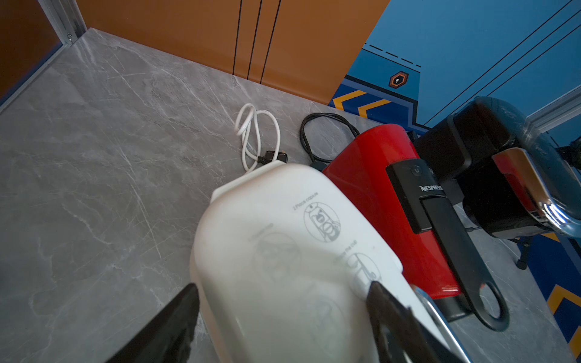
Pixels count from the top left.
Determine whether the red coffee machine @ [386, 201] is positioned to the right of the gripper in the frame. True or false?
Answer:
True
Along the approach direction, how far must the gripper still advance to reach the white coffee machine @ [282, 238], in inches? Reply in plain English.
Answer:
The approach-axis offset between the TCP and the white coffee machine @ [282, 238] is 0.7 inches.
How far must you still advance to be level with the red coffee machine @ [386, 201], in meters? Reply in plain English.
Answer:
Looking down the gripper's axis, the fingertips are behind the red coffee machine @ [386, 201] by 0.128 meters.
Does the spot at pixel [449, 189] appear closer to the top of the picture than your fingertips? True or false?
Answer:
True.
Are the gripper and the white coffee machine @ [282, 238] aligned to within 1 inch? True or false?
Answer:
True
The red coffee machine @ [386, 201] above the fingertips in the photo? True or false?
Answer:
True.
